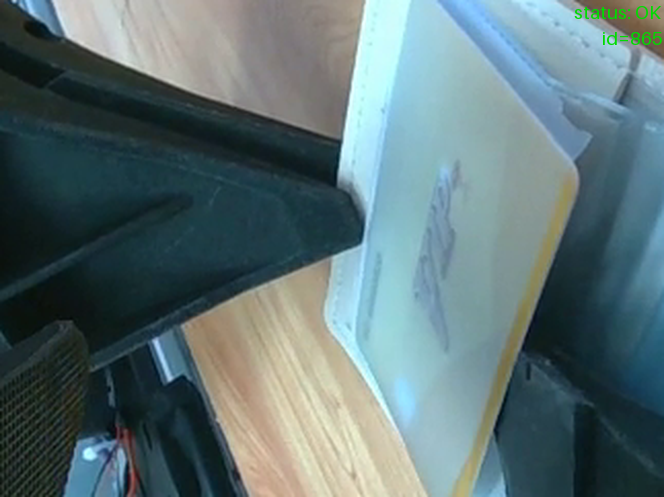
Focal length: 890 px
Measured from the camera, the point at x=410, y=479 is 196 millimetres away.
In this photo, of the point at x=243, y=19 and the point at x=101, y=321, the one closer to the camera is the point at x=101, y=321.
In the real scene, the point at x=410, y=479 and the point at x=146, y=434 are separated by 221 millimetres, point to point.
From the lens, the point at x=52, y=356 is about 127 millimetres away.
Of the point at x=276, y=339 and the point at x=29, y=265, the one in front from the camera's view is the point at x=29, y=265.
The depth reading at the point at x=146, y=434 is 391 millimetres.
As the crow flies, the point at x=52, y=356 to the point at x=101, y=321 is 66 millimetres.
